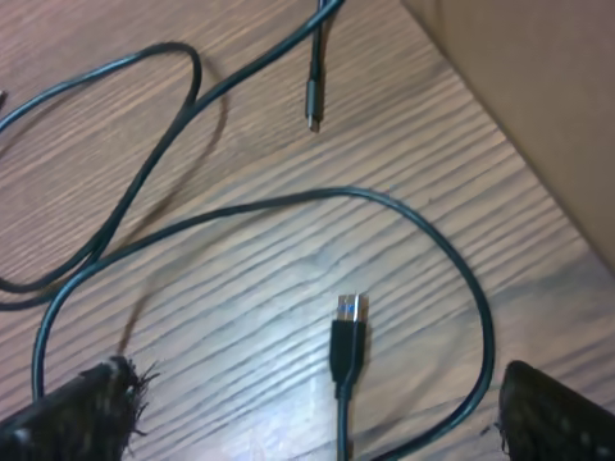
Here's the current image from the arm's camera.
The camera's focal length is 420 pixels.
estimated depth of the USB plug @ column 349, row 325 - 20.1 cm
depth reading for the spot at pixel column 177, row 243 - 23.6 cm
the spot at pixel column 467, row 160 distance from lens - 21.1 cm
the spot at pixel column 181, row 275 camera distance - 23.1 cm
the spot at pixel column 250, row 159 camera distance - 23.8 cm
